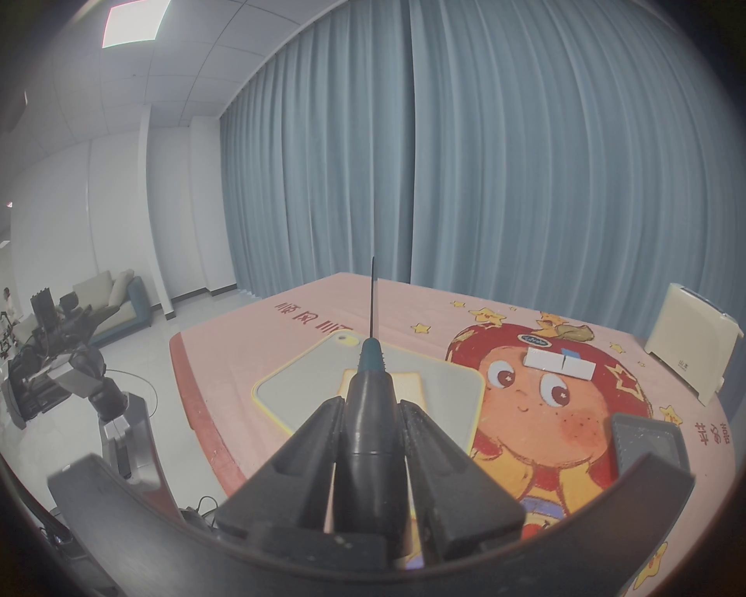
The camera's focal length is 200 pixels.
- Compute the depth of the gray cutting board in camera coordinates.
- 22.1 cm
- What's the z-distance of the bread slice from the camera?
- 22.5 cm
